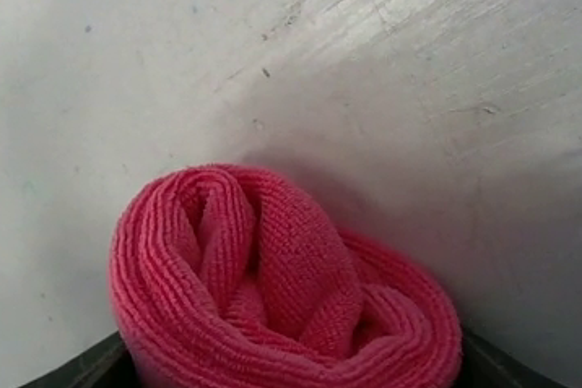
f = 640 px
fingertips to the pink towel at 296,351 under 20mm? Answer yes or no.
No.
